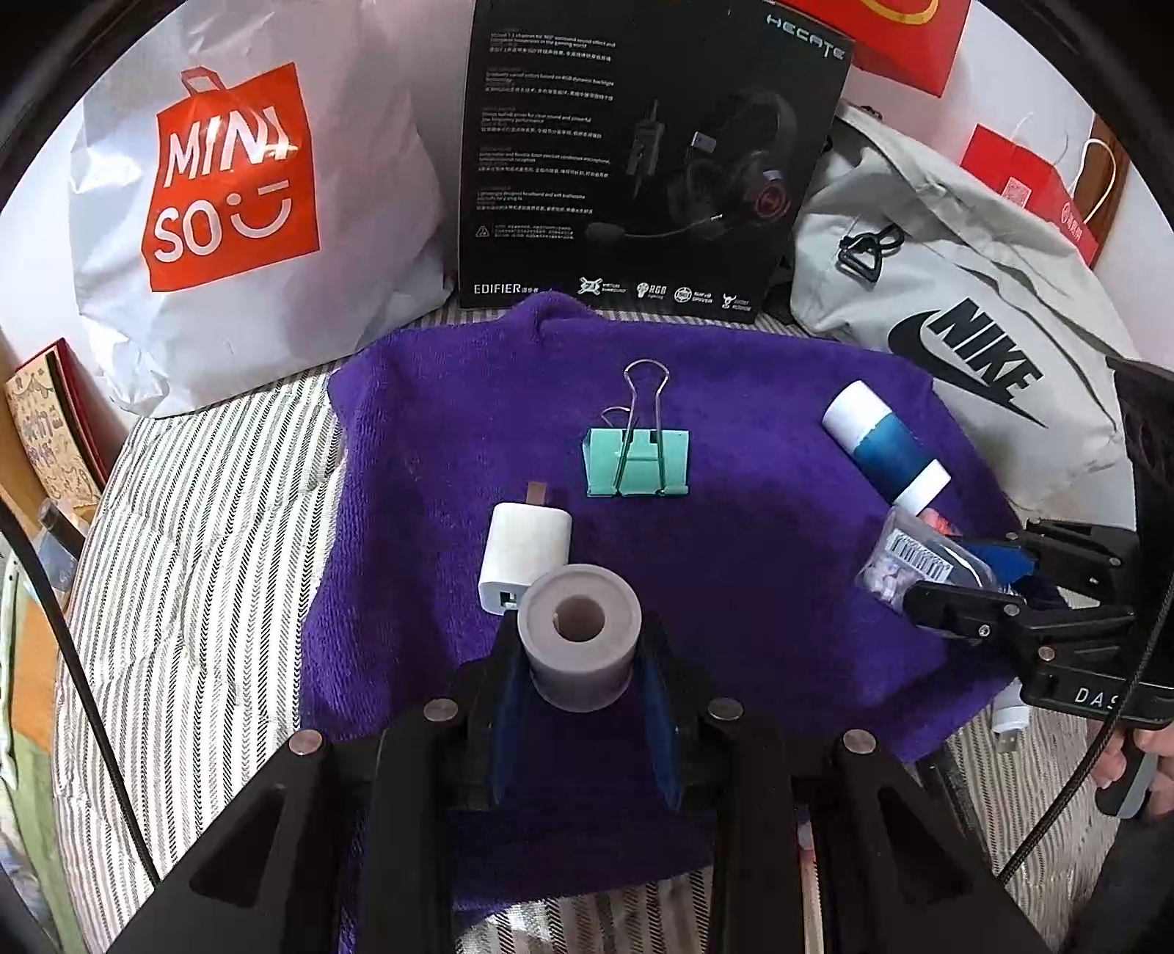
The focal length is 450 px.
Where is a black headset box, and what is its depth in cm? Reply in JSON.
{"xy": [642, 147], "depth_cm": 18.2}
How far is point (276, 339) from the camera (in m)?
0.170
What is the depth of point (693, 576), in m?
0.165
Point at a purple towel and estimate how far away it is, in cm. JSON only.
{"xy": [748, 564], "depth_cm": 17.1}
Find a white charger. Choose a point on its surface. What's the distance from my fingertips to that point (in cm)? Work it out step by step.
Where the fingertips would meet: at (579, 627), depth ≈ 13.1 cm
White charger: at (527, 544), depth ≈ 13.4 cm
Forward = object depth − fingertip depth = 13.4 − 13.1 = 0.3 cm
Right of the fingertips ≈ -1.5 cm
Down from the fingertips ≈ -2.4 cm
Total distance = √(forward² + right² + down²) = √(0.3² + (-1.5)² + (-2.4)²) = 2.8 cm
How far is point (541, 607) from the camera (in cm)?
10.6
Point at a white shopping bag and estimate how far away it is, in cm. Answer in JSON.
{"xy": [254, 203], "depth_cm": 10.5}
